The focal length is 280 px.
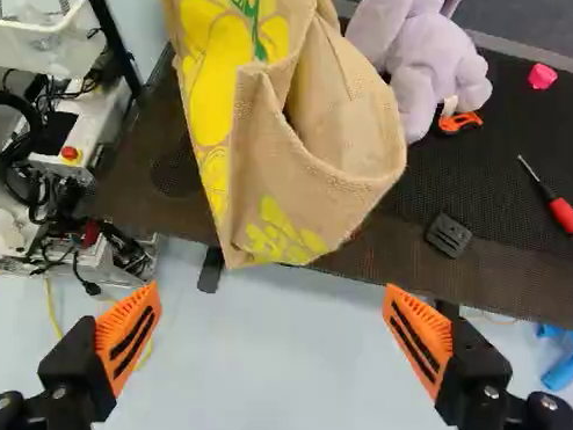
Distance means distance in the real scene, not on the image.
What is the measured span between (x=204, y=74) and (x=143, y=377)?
919 millimetres

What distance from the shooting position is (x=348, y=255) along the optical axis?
43.5 cm

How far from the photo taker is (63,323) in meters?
0.888

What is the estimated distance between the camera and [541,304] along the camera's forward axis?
17.08 inches

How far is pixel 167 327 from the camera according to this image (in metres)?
0.921

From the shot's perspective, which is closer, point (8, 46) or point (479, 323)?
point (8, 46)

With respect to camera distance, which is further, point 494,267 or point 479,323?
point 479,323

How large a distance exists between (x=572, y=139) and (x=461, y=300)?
0.466 m

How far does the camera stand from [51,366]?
99 mm

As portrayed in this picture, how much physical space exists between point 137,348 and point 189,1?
44.0 cm

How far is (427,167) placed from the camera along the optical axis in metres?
0.523

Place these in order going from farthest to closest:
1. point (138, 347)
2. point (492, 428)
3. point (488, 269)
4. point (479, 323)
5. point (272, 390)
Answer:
1. point (479, 323)
2. point (272, 390)
3. point (488, 269)
4. point (138, 347)
5. point (492, 428)

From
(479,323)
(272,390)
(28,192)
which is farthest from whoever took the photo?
(479,323)

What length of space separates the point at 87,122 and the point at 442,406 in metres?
0.799

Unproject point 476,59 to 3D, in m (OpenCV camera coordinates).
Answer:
(0.296, -0.242, 0.460)

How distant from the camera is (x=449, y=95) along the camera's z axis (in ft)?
1.624

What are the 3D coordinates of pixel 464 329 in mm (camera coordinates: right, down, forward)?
(83, 54, 130)

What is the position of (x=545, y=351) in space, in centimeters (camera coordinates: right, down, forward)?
(96.9, 51.3, 103.1)

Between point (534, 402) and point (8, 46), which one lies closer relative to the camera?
point (534, 402)

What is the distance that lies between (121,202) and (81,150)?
285mm

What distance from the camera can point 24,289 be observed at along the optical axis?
0.921 metres

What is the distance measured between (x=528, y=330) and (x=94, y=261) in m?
1.470

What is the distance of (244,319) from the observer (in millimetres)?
961
